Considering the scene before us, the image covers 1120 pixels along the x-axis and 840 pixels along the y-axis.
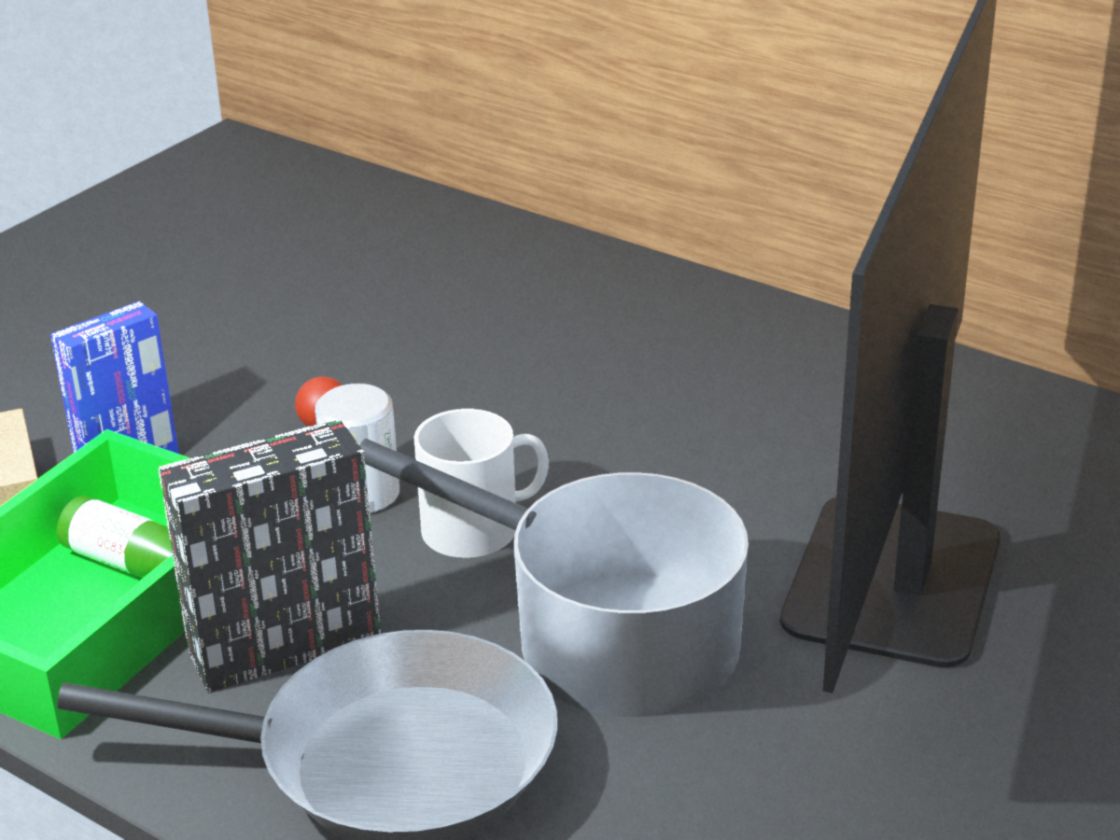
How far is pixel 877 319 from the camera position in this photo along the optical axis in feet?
4.510

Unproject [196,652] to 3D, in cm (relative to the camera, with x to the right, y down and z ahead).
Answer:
(-31.5, 20.2, 166.5)

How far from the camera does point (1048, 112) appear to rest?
1.932 m

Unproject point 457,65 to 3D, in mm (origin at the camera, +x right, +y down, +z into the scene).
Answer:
(-126, -437, 2373)

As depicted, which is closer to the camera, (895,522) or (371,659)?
(371,659)

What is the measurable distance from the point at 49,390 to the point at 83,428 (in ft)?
0.753

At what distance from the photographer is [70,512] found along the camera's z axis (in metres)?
1.804

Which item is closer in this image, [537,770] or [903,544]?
[537,770]

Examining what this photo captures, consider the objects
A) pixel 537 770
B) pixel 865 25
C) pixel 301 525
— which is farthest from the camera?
pixel 865 25

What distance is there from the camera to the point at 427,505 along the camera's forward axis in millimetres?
1808

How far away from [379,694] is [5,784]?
50.50 inches

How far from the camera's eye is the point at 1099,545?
1.814m

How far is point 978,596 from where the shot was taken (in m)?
1.738

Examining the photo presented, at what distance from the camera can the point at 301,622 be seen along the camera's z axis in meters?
1.671

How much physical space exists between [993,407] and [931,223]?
1.610 ft

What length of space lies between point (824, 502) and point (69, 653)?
2.403 feet

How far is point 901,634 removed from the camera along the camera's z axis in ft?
5.565

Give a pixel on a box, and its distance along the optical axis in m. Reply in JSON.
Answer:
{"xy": [272, 552], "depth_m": 1.619}
